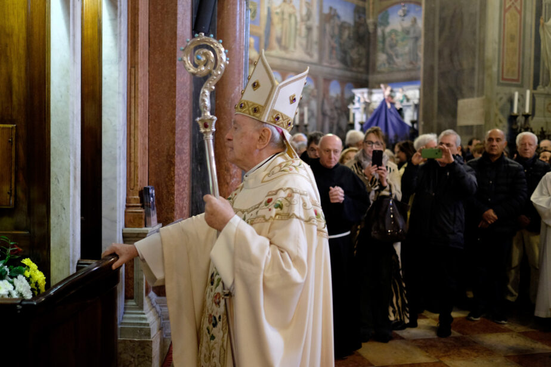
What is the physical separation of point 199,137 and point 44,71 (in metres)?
2.33

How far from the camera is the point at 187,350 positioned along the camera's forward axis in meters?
2.53

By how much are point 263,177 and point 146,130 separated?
6.87ft

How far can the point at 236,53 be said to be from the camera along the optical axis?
5.70m

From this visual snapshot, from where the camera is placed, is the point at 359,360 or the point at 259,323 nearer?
the point at 259,323

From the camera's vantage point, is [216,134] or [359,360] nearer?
[359,360]

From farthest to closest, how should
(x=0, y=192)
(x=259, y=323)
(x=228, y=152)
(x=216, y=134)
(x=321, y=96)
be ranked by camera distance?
1. (x=321, y=96)
2. (x=216, y=134)
3. (x=0, y=192)
4. (x=228, y=152)
5. (x=259, y=323)

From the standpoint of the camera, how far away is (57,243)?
325 centimetres

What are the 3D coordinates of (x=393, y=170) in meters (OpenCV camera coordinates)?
(1.13, -0.13, 5.18)

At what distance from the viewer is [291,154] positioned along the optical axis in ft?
8.14

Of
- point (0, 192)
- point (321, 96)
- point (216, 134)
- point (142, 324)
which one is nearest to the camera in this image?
point (0, 192)

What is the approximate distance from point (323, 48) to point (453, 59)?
1039 cm

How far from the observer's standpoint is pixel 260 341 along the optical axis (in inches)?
82.3

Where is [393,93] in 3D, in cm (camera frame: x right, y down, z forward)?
(449, -341, 2053)

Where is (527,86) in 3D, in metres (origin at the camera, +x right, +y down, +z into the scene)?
(5.06, -1.94, 10.85)

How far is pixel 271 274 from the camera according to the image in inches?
80.7

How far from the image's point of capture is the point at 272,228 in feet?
7.16

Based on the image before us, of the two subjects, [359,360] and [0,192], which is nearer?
[0,192]

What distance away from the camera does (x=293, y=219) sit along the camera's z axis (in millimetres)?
2146

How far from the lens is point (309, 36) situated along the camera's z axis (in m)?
20.9

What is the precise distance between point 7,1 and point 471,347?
14.8 feet

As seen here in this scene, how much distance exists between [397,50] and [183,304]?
21266mm

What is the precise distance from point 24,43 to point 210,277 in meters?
1.88
